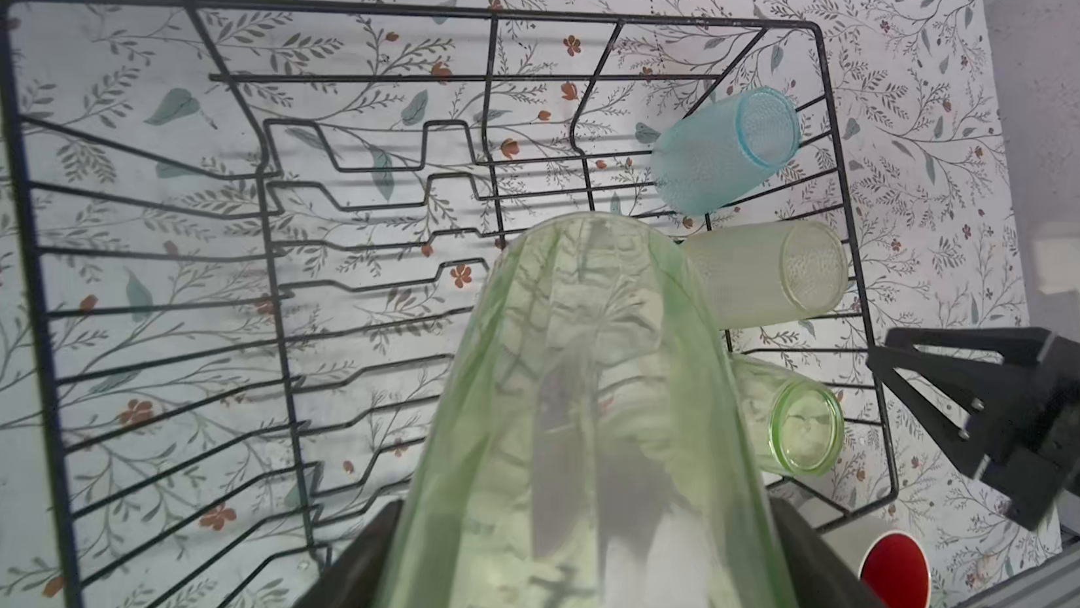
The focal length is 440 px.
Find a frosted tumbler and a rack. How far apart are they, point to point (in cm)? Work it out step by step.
Frosted tumbler: pixel (726, 149), depth ≈ 30.1 cm
Rack: pixel (311, 206), depth ≈ 31.2 cm
Difference in the image plane ≈ 29.2 cm
Depth difference = 31.2 - 30.1 = 1.1 cm
Distance = √(difference in the image plane² + depth difference²) = √(29.2² + 1.1²) = 29.2 cm
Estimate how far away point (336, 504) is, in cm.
30.2
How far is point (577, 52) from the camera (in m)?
0.39
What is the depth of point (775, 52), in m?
0.47
